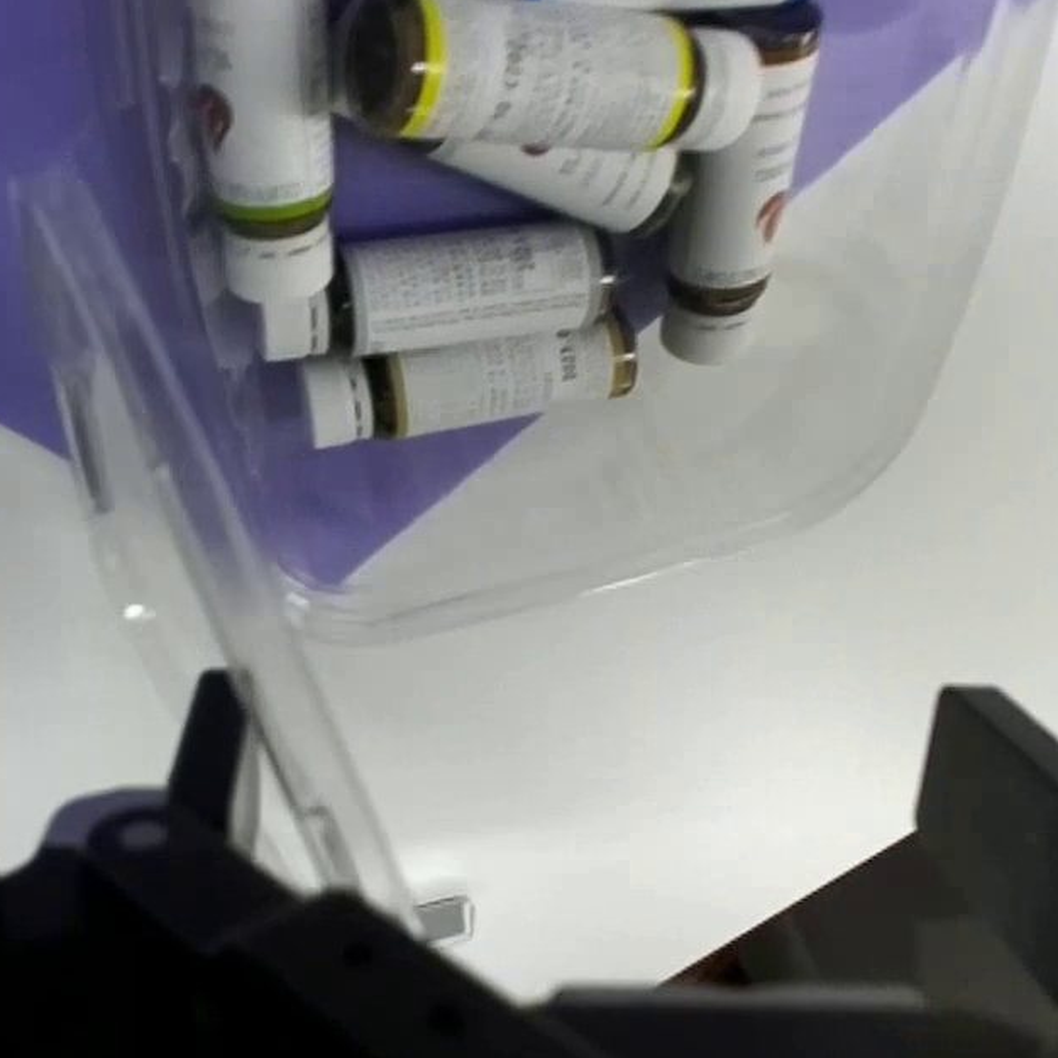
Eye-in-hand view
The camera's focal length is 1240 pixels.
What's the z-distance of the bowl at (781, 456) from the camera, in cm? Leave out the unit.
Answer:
36
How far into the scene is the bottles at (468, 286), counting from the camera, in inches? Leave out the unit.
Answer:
10
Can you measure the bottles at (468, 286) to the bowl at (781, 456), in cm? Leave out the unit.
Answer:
15
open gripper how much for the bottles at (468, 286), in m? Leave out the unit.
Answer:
0.02
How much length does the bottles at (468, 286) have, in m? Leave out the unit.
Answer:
0.08
